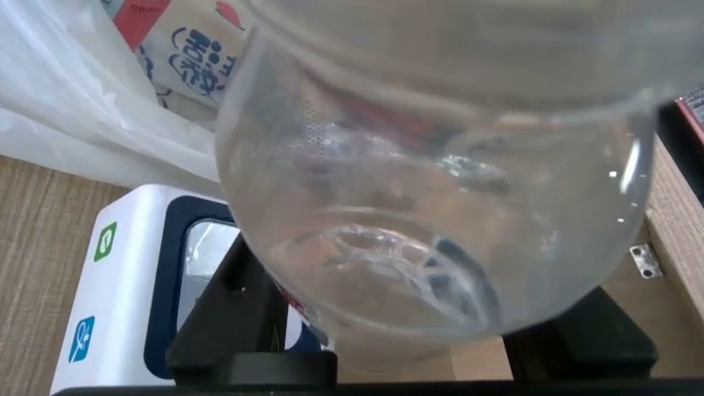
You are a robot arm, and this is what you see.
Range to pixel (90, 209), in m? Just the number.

0.199

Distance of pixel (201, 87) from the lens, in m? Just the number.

0.290

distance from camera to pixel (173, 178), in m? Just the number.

0.192

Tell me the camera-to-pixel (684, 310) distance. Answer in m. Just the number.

0.222

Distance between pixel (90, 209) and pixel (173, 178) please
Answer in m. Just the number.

0.054

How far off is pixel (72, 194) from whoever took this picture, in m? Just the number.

0.195

